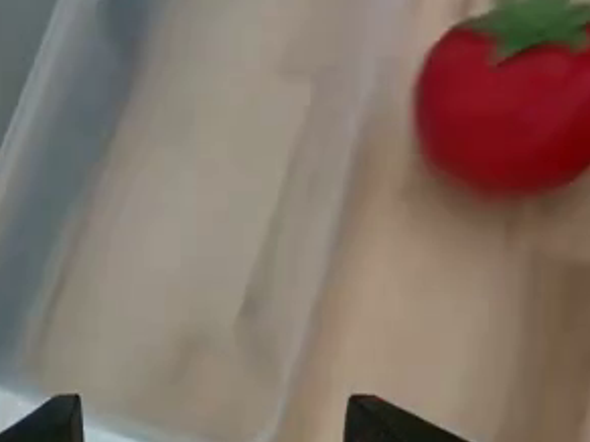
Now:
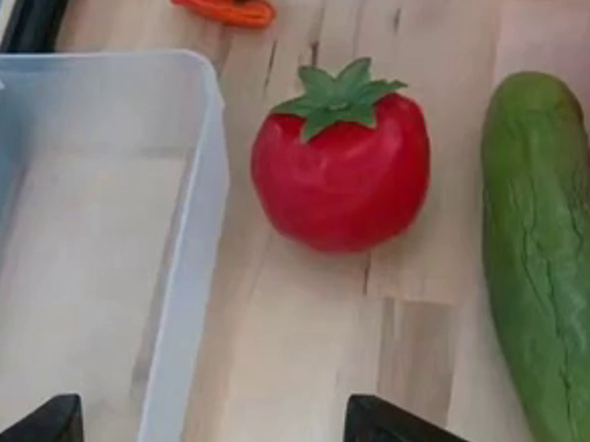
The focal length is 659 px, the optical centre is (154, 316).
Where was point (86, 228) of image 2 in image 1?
[197, 146]
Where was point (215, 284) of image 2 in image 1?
[340, 220]
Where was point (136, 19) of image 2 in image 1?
out of view
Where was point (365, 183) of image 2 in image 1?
[558, 117]
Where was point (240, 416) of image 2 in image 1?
[358, 363]
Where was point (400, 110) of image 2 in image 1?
out of view
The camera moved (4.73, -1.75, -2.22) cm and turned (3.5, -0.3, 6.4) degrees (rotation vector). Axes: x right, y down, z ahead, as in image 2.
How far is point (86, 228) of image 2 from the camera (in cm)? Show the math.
In image 1: (197, 146)
Lens distortion: small
Without the rotation = (197, 146) rotated by (-3.5, 0.3, -6.4) degrees = (183, 184)
Shift in x = 183 - 86 = 97 px
Pixels from centre = 183 - 154 = 29 px
Depth = (focal length · move right - pixels from centre · move ahead) / shift = (659 · 4.73 - 29 · (-2.22)) / 97 = (3117.07 - (-64.38)) / 97 = 3181.45 / 97 = 32.8 cm
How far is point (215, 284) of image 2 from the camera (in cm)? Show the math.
In image 1: (340, 220)
Lens distortion: small
Without the rotation = (340, 220) rotated by (-3.5, 0.3, -6.4) degrees = (333, 240)
Shift in x = 333 - 215 = 118 px
Pixels from centre = 333 - 154 = 179 px
Depth = (focal length · move right - pixels from centre · move ahead) / shift = (659 · 4.73 - 179 · (-2.22)) / 118 = (3117.07 - (-397.38)) / 118 = 3514.45 / 118 = 29.8 cm
